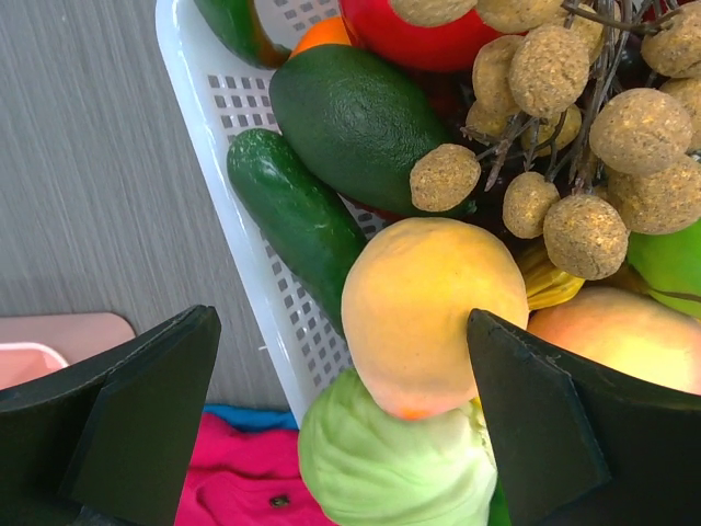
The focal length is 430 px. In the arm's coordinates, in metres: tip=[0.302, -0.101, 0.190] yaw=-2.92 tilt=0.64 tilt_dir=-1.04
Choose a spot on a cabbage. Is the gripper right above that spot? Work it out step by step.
Cabbage: pixel (376, 470)
Going straight down, the gripper lands at: (352, 300)
Error right in the image ≈ 0.011 m
Error up in the image ≈ -0.074 m
Image right, in the arm's axes = (cos(yaw), sin(yaw)) = (cos(-2.92), sin(-2.92)) = (-0.976, -0.220)
Image up, in the arm's axes = (-sin(yaw), cos(yaw)) = (0.220, -0.976)
Move = error right × image right + error up × image up = 0.011 × (-0.976, -0.220) + (-0.074) × (0.220, -0.976) = (-0.027, 0.070) m
Target = tip + move = (0.302, -0.101) + (-0.027, 0.070) = (0.275, -0.031) m
Distance to move = √((-0.027)² + 0.070²) = 0.075 m
Lined up (within 0.02 m)? 0.075 ≥ 0.02, so no
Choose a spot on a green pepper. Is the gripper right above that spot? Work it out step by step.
Green pepper: pixel (232, 19)
Going straight down, the gripper lands at: (352, 300)
Error right in the image ≈ -0.066 m
Error up in the image ≈ 0.113 m
Image right, in the arm's axes = (cos(yaw), sin(yaw)) = (cos(-2.92), sin(-2.92)) = (-0.976, -0.220)
Image up, in the arm's axes = (-sin(yaw), cos(yaw)) = (0.220, -0.976)
Move = error right × image right + error up × image up = -0.066 × (-0.976, -0.220) + 0.113 × (0.220, -0.976) = (0.089, -0.096) m
Target = tip + move = (0.302, -0.101) + (0.089, -0.096) = (0.391, -0.197) m
Distance to move = √(0.089² + (-0.096)²) = 0.131 m
Lined up (within 0.02 m)? 0.131 ≥ 0.02, so no
